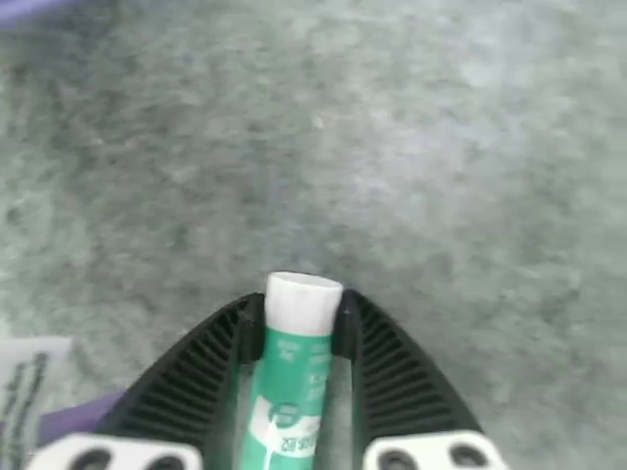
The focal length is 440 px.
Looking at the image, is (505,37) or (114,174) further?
(114,174)

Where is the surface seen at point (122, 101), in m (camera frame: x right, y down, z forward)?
(-0.063, -0.043, 0.141)

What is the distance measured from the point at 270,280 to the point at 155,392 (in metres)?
0.039

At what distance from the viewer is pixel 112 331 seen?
0.140 m

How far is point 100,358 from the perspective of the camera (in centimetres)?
14.1

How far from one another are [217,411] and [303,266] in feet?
0.163

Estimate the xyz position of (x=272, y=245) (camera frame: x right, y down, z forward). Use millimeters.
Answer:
(-15, 3, 129)

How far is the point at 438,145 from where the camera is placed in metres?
0.118

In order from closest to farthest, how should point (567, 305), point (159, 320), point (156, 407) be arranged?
point (156, 407)
point (567, 305)
point (159, 320)

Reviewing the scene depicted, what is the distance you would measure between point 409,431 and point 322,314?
1.53 inches

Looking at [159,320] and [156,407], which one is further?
[159,320]

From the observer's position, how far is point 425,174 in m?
0.118

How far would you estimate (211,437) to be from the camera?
0.081 metres

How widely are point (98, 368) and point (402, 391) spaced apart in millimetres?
101

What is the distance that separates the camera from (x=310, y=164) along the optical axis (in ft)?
0.416

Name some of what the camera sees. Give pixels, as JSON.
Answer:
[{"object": "white label", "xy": [25, 392]}]

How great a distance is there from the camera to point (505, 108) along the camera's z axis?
0.114 metres

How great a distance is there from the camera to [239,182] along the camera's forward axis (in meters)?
0.132
